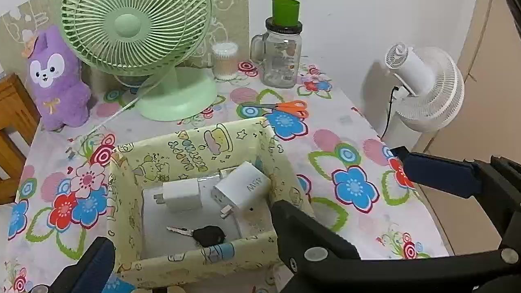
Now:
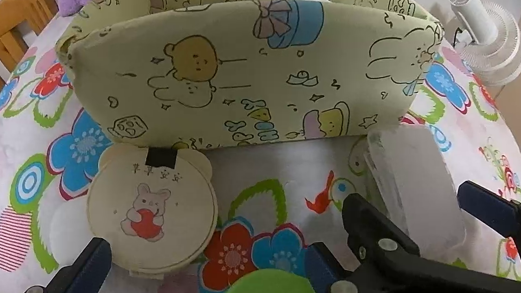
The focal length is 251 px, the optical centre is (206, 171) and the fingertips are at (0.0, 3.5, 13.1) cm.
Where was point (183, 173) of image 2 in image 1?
out of view
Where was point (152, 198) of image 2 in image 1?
out of view
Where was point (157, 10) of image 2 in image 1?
[140, 180]
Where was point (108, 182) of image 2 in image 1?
out of view
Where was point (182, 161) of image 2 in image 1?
out of view
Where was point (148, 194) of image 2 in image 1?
out of view
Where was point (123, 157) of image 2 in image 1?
out of view
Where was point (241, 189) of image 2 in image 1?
out of view
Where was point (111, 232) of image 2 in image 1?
out of view
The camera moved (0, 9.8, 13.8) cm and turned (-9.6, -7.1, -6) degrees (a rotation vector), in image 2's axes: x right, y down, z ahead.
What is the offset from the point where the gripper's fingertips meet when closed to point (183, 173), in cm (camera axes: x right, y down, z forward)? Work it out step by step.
In image 1: out of view, so can't triangulate
Depth by eye ~ 14.6 cm
Right of the camera = (x - centre x) * depth / focal length = (183 - 206) * 14.6 / 251 = -1.3 cm
Down from the camera = (y - centre y) * depth / focal length = (173 - 171) * 14.6 / 251 = 0.1 cm
Offset = (right, down, depth) - fingertips = (-1.3, 0.1, 14.6) - (0.0, 3.5, 13.1) = (-1.3, -3.4, 1.5) cm
Would the fingertips close on that exact spot? no
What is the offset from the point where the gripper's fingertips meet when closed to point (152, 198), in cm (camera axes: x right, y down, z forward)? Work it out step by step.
In image 1: out of view, so can't triangulate
Depth by eye ~ 13.5 cm
Right of the camera = (x - centre x) * depth / focal length = (152 - 206) * 13.5 / 251 = -2.9 cm
Down from the camera = (y - centre y) * depth / focal length = (198 - 171) * 13.5 / 251 = 1.5 cm
Offset = (right, down, depth) - fingertips = (-2.9, 1.5, 13.5) - (0.0, 3.5, 13.1) = (-2.9, -2.0, 0.4) cm
Would the fingertips close on that exact spot? maybe
